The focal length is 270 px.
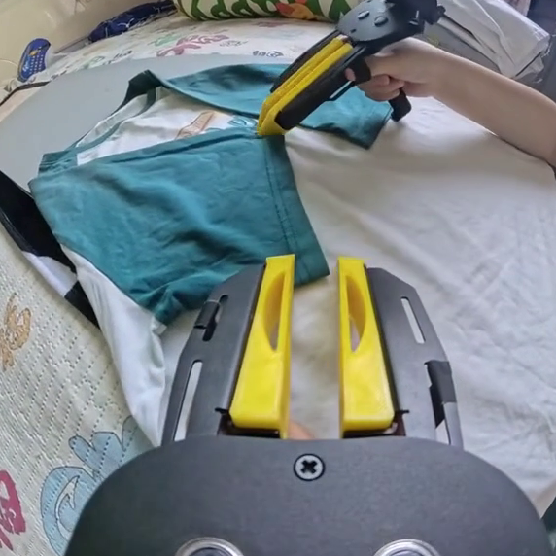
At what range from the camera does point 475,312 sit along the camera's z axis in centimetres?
28.1

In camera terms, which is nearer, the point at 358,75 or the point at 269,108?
the point at 358,75

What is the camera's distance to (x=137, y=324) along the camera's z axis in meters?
0.30

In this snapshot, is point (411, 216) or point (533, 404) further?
point (411, 216)

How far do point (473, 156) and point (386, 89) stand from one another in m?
0.24

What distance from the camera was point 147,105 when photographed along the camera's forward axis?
58.5 centimetres

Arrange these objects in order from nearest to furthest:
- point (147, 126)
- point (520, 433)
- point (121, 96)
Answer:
1. point (520, 433)
2. point (147, 126)
3. point (121, 96)

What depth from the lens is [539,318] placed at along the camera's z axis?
261 millimetres

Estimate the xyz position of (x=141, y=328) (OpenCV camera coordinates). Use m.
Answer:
(-0.161, 0.060, 0.301)

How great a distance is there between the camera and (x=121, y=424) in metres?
0.27

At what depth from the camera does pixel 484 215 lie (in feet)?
1.16

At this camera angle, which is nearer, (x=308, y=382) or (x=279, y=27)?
(x=308, y=382)

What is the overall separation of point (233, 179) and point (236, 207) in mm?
64

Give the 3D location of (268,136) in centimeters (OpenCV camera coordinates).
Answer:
(-2.2, -25.6, 45.7)

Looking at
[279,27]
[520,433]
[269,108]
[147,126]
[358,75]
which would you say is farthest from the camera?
[279,27]

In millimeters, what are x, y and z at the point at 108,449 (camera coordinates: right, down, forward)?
(-206, 204, 257)

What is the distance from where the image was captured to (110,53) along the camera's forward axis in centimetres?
123.4

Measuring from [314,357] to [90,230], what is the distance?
15.16 inches

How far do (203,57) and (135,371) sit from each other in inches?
42.03

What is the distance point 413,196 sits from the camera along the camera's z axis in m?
0.38

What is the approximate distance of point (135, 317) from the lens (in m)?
0.31

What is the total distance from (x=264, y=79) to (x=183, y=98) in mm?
217

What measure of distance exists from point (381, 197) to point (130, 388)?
1.352 feet
